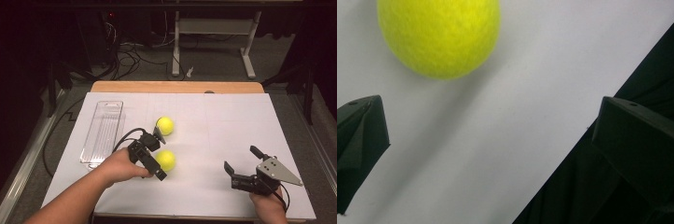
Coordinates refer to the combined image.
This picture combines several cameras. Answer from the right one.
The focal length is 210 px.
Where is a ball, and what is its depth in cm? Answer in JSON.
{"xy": [438, 33], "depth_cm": 9.5}
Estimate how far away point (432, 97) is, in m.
0.159
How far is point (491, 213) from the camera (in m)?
0.191
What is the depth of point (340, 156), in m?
0.061
